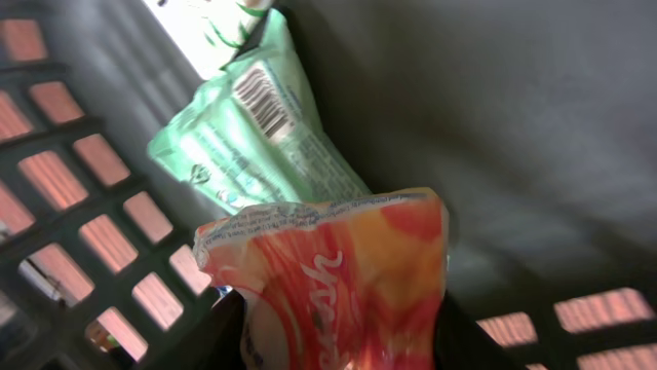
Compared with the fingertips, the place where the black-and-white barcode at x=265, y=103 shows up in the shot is higher.
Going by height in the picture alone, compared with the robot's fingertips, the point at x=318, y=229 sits higher.
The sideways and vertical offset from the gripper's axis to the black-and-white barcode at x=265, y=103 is 2 cm to the left and 4 cm up.
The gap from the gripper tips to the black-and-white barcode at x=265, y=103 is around 8 cm.
